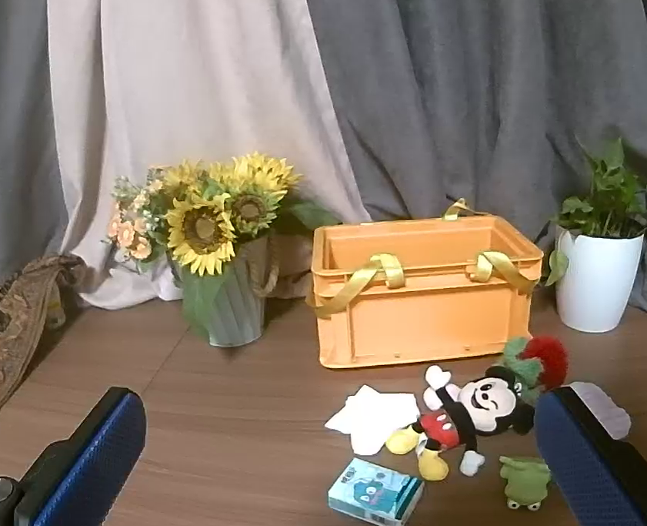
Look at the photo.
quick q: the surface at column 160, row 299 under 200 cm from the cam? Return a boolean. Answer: True
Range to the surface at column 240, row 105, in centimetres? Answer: 71.3 cm
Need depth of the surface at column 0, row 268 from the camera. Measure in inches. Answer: 31.4 in
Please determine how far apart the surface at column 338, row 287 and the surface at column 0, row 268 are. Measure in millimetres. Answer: 717 mm
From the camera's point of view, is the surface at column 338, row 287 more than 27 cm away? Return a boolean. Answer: True
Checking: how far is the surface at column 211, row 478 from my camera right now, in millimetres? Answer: 439 mm
